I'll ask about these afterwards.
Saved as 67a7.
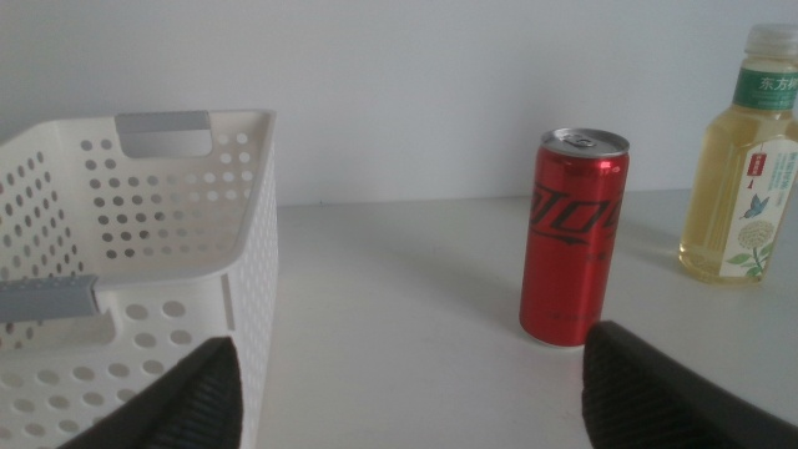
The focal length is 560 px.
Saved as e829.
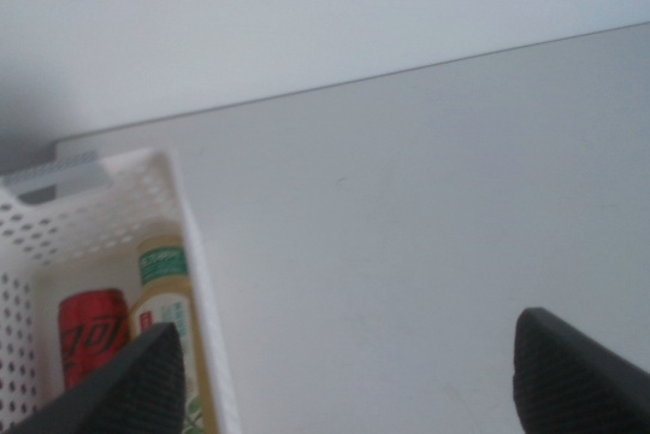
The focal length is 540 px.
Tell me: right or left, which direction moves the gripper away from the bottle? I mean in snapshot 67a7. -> left
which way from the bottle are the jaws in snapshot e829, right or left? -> right
